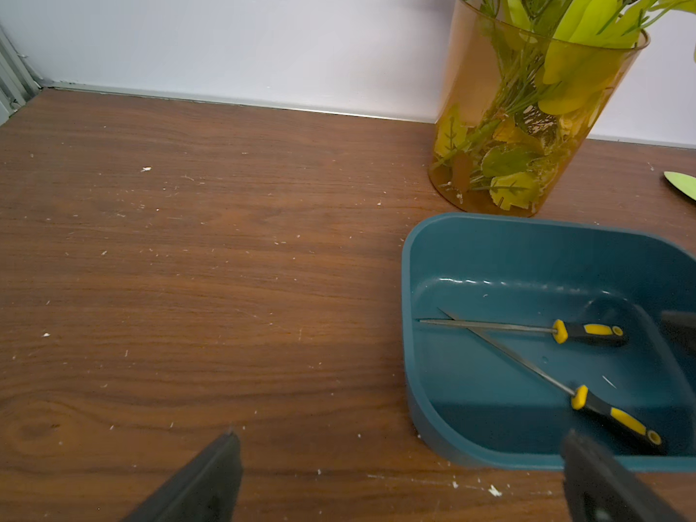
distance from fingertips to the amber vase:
27.6 cm
